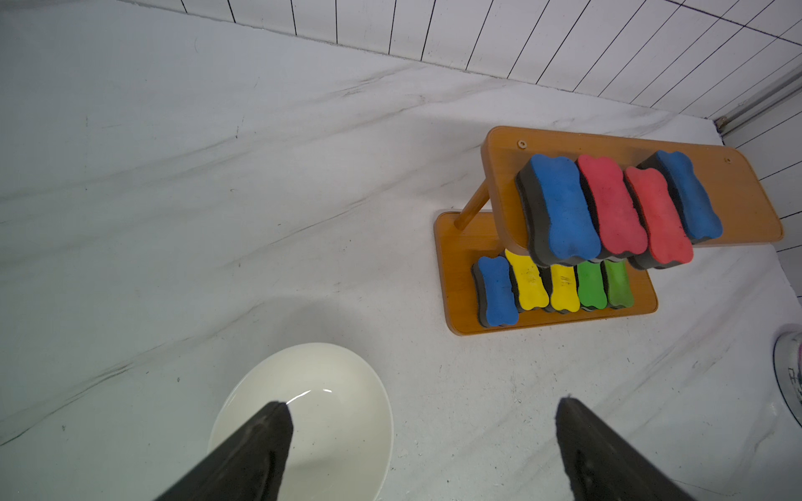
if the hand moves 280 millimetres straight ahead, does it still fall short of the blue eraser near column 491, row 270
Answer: no
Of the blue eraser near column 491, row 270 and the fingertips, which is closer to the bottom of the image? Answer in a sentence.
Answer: The fingertips are nearer the bottom of the image than the blue eraser near column 491, row 270.
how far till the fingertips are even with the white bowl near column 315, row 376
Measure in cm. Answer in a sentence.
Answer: The gripper's remaining advance to be level with the white bowl near column 315, row 376 is 10.9 centimetres.
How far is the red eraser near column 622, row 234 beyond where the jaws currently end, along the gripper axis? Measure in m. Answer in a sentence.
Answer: Along where the gripper points, the separation between its tips and the red eraser near column 622, row 234 is 0.105 metres.
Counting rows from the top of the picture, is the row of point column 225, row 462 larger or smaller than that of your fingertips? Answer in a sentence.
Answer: The row number is larger for point column 225, row 462.
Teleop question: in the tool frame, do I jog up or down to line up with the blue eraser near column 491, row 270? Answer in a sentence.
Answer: To aim directly at the blue eraser near column 491, row 270, the end effector must shift, in its own frame, down.
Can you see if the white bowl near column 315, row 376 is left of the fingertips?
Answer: yes
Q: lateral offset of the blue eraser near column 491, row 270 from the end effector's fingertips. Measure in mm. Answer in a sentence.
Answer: Measured left/right from the fingertips, the blue eraser near column 491, row 270 sits 82 millimetres right.
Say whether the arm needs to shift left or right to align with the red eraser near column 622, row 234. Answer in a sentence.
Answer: Measured against the claw, the red eraser near column 622, row 234 lies right.
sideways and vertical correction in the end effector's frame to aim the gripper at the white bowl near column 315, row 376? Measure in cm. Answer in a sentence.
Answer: To center the white bowl near column 315, row 376 on the tool axis, the gripper moves 8.6 centimetres left and 11.3 centimetres down.
